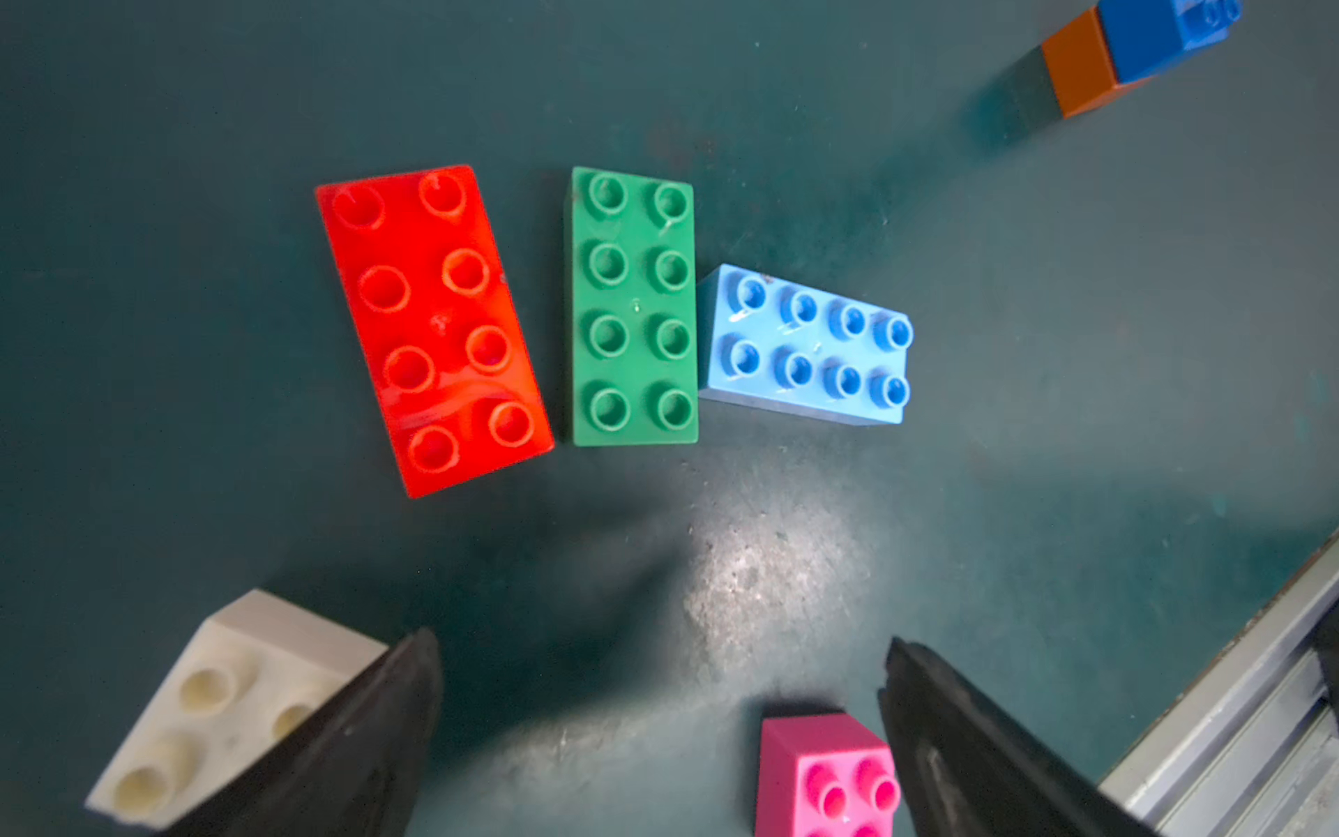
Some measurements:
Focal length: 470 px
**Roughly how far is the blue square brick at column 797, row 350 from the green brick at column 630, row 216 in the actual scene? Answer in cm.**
~5.4 cm

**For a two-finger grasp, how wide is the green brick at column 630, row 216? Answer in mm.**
~31 mm

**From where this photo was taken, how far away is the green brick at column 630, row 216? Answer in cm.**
~11.4 cm

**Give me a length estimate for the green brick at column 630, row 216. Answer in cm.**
~6.1 cm

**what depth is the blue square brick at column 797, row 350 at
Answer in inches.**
~5.0 in

